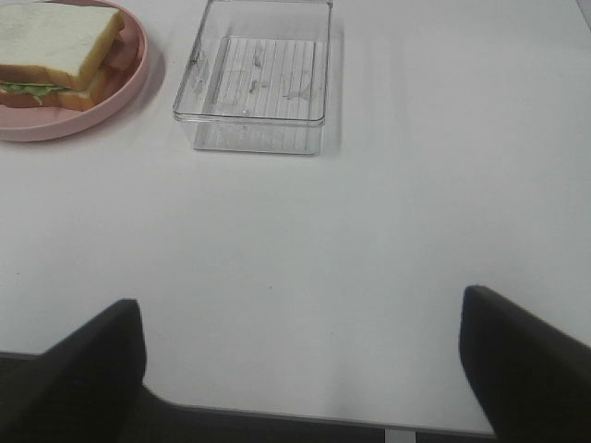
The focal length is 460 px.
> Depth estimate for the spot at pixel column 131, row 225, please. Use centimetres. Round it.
Approx. 38 centimetres.
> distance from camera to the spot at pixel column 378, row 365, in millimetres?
Approx. 315 millimetres.
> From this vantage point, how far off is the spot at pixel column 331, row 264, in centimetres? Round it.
Approx. 36 centimetres.
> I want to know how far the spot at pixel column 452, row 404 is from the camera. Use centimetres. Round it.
Approx. 30 centimetres.
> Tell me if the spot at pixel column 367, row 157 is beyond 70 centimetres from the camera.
No.
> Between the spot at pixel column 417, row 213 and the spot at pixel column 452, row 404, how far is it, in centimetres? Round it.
Approx. 15 centimetres.
